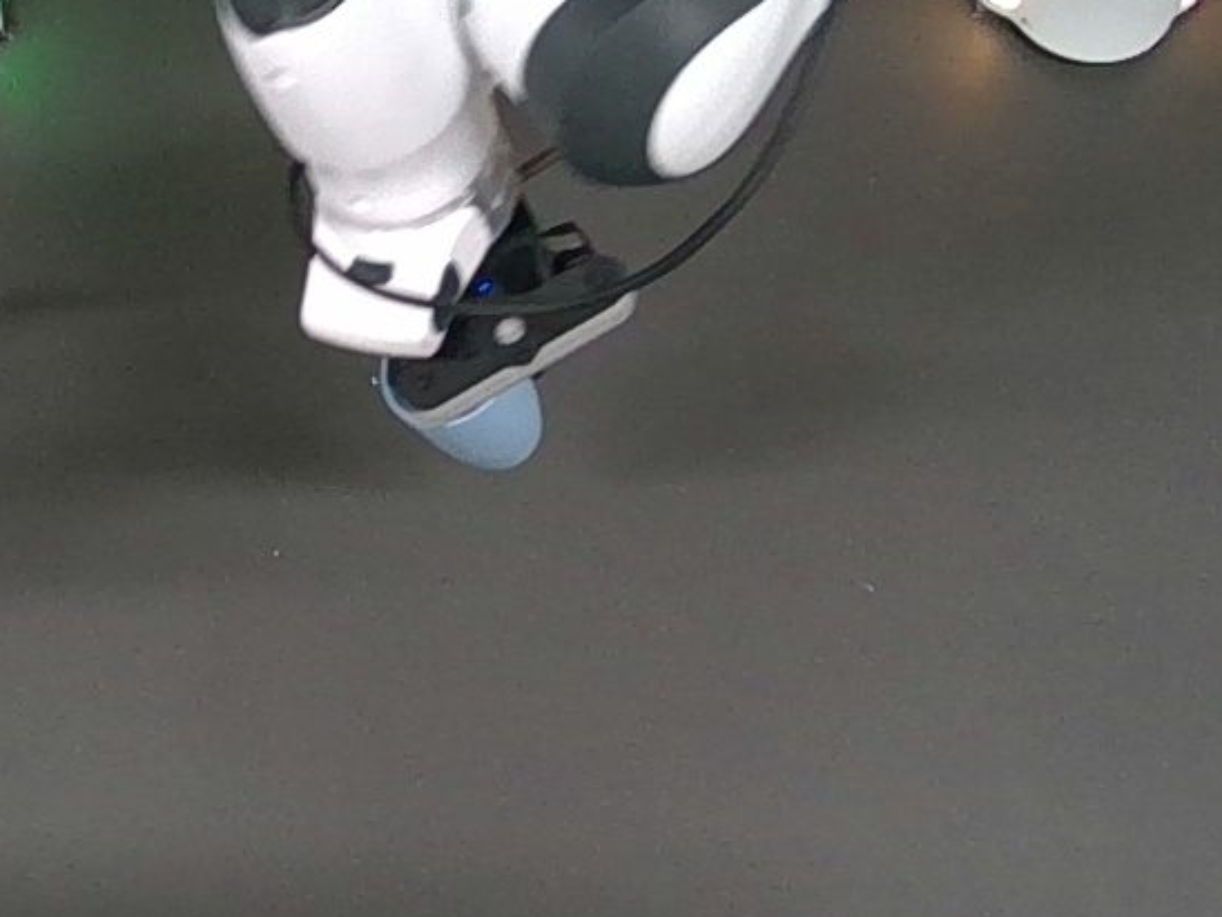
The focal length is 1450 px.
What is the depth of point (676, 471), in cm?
111.6
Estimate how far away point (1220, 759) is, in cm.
101.8
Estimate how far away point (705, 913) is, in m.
1.001
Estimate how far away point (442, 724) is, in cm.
105.7
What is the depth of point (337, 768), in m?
1.049
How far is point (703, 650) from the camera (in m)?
1.066
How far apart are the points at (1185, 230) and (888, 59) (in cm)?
27.9
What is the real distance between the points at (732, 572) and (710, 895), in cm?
23.6
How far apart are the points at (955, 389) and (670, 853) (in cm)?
42.4
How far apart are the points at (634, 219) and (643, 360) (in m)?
0.126
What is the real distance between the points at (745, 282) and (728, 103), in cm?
63.7
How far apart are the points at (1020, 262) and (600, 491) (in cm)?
39.1
